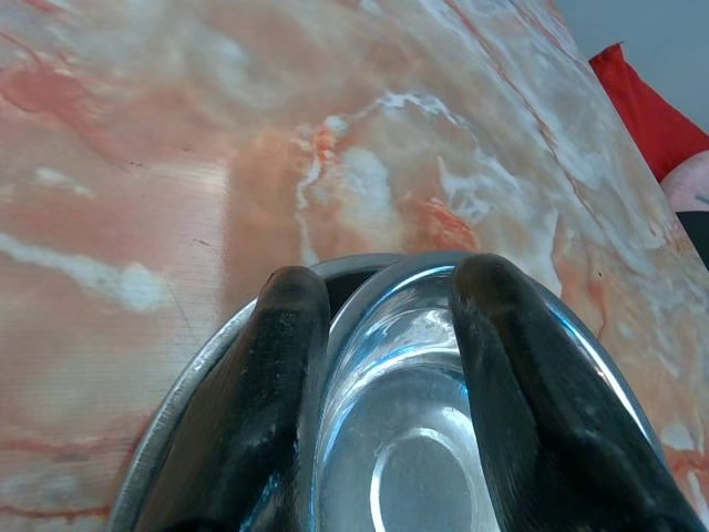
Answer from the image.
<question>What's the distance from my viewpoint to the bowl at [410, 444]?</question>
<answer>15 cm.</answer>
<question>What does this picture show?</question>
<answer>It shows my black gripper fingers at shiny metal bowls on an orange and white marble-patterned surface.</answer>
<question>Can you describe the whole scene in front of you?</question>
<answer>My two black gripper fingers are over shiny metal bowls, one of which seems to sit inside another. They rest on a surface with a glossy marble pattern in orange, pink, white and grey. Something red, with pale pink and black areas beside it, is visible past the edge of the surface at the upper right.</answer>
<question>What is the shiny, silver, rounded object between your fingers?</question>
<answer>A metal bowl.</answer>
